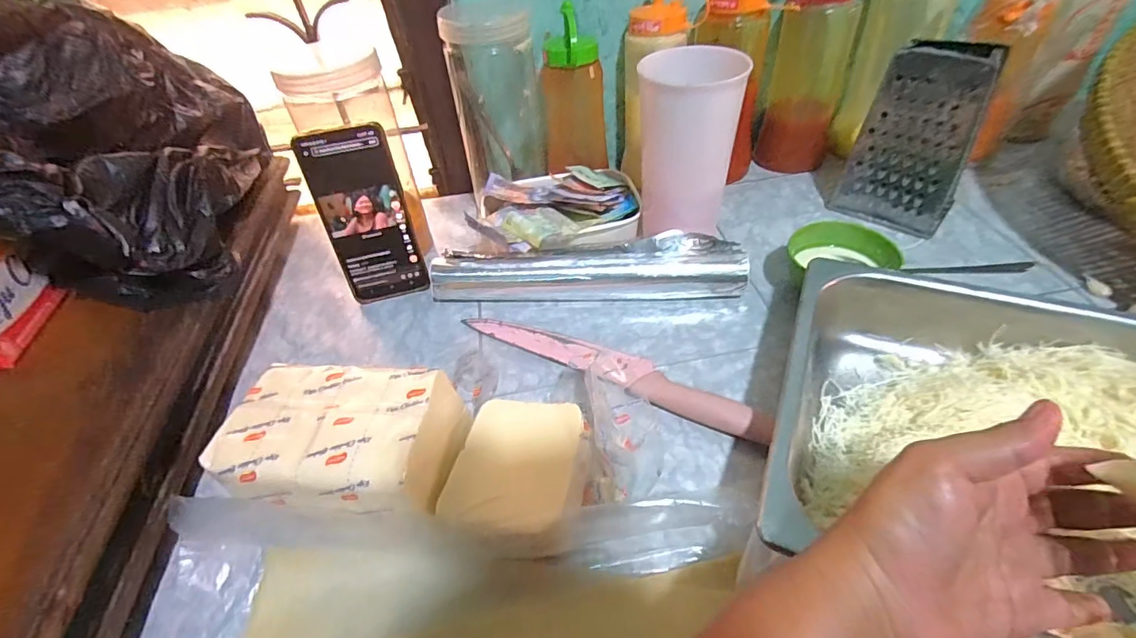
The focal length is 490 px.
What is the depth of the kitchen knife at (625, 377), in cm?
41.9
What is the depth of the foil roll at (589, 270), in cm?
47.5
